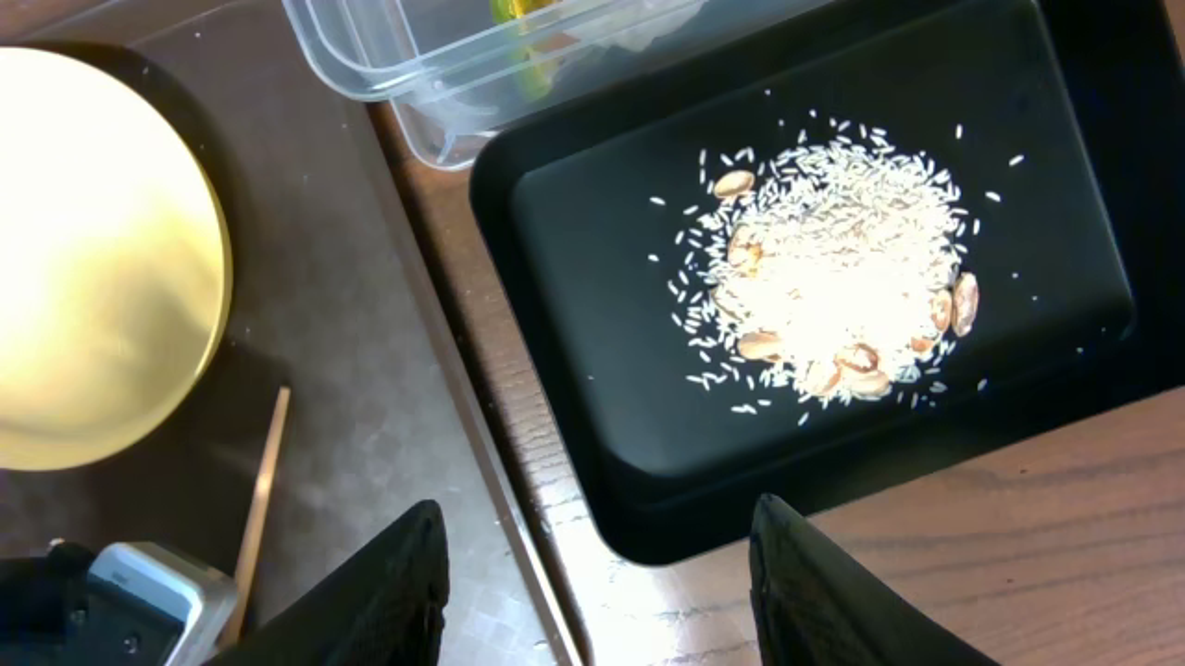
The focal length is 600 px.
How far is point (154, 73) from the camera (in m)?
0.275
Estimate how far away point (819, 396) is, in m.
0.276
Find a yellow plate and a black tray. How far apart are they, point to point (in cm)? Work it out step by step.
Yellow plate: at (113, 228), depth ≈ 27.8 cm
Black tray: at (919, 65), depth ≈ 26.4 cm
Gap across the image ≈ 37.5 cm
Depth gap = 27.8 - 26.4 = 1.4 cm
Distance = √(gap across the image² + depth gap²) = √(37.5² + 1.4²) = 37.5 cm
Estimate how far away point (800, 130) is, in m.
0.267
